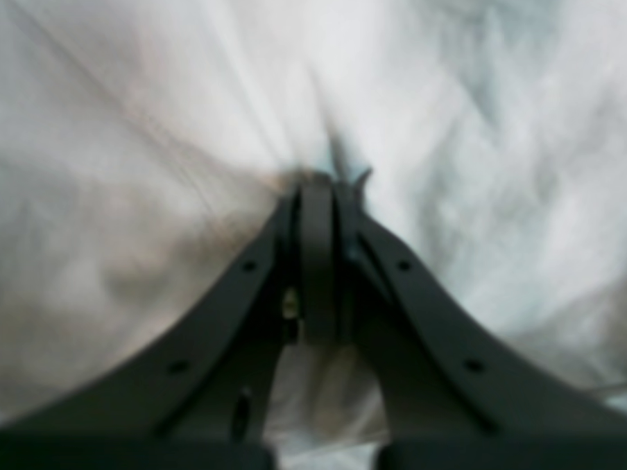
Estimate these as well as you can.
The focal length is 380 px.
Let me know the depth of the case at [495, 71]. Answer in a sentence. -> I can't tell, because I don't see any case.
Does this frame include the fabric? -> yes
